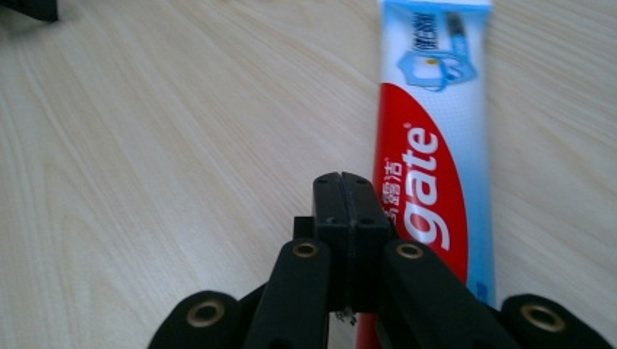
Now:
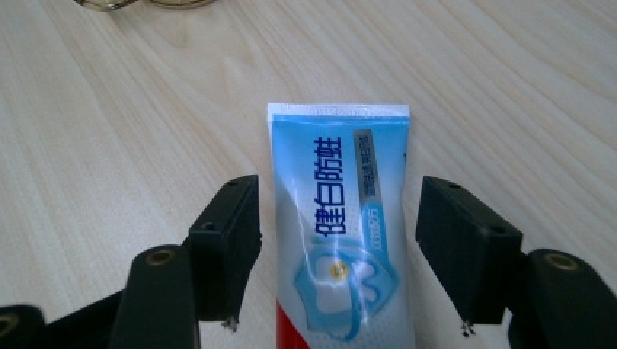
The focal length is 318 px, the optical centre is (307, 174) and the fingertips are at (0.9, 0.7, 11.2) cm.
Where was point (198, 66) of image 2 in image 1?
[283, 9]
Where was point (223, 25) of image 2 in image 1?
out of view
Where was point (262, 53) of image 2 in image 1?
out of view
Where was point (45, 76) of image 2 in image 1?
[172, 34]
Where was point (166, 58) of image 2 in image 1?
[258, 9]
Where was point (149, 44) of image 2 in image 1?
[244, 4]
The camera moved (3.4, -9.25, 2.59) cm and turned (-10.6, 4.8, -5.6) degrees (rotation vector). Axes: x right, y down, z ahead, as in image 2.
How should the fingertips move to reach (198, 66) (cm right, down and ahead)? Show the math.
Match in image 1: (283, 9)
Lens distortion: small
Without the rotation = (283, 9) rotated by (10.6, -4.8, 5.6) degrees = (273, -80)
Shift in y = -80 - 66 = -146 px
Pixels from centre = -80 - 174 = -254 px
Depth = (focal length * move down - pixels from centre * move ahead) / shift = (318 * (-9.25) - (-254) * 2.59) / (-146) = (-2941.5 - (-657.86)) / (-146) = -2283.64 / (-146) = 15.6 cm
Right of the camera = (x - centre x) * depth / focal length = (198 - 307) * 15.6 / 318 = -5.3 cm
Down from the camera = (y - centre y) * depth / focal length = (66 - 174) * 15.6 / 318 = -5.3 cm
From the fingertips = (right, down, depth) - fingertips = (-5.3, -5.3, 15.6) - (0.9, 0.7, 11.2) = (-6.2, -6.0, 4.4) cm
Is that point where the fingertips would close? no
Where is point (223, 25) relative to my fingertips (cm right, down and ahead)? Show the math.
Match in image 1: out of view, so can't triangulate
Estimated depth: about 16.3 cm
Right of the camera = (x - centre x) * depth / focal length = (223 - 307) * 16.3 / 318 = -4.3 cm
Down from the camera = (y - centre y) * depth / focal length = (25 - 174) * 16.3 / 318 = -7.6 cm
From the fingertips = (right, down, depth) - fingertips = (-4.3, -7.6, 16.3) - (0.9, 0.7, 11.2) = (-5.2, -8.3, 5.1) cm
Is that point where the fingertips would close? no
